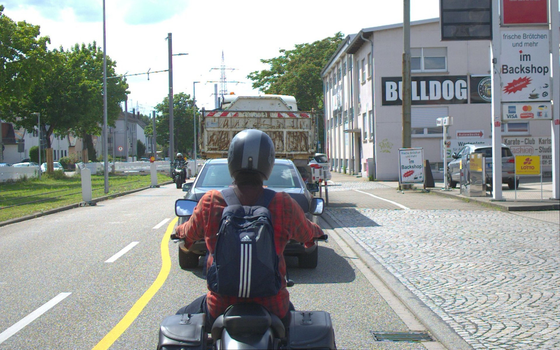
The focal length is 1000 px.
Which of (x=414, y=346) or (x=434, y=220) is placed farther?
(x=434, y=220)

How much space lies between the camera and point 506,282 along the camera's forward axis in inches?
446

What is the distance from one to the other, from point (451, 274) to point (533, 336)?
4138 millimetres

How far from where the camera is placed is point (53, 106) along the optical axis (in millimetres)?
73560

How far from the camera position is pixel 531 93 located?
2558 centimetres

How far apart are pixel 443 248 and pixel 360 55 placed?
44680mm

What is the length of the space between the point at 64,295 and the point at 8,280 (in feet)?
5.66

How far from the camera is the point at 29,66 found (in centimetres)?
5958

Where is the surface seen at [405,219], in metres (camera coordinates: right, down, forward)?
(2.78, 1.05, 21.86)

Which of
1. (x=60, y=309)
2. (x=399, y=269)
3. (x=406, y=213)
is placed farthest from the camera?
(x=406, y=213)

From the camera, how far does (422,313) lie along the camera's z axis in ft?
31.7

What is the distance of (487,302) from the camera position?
1000 centimetres

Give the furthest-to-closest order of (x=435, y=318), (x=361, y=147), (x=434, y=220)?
1. (x=361, y=147)
2. (x=434, y=220)
3. (x=435, y=318)

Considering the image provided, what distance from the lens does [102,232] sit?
19462 millimetres

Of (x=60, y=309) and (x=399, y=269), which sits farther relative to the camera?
(x=399, y=269)

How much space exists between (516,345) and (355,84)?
59389mm

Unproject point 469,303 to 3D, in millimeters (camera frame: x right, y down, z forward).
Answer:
(1918, 1312, 10010)

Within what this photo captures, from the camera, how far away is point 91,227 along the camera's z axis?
2087cm

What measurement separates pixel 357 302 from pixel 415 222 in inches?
417

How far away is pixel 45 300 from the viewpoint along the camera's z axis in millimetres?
10681

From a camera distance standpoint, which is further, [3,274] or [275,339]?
[3,274]

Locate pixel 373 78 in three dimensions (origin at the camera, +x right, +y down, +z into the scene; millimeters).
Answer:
(5310, -5165, 55765)

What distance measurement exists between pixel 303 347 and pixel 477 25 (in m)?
22.0
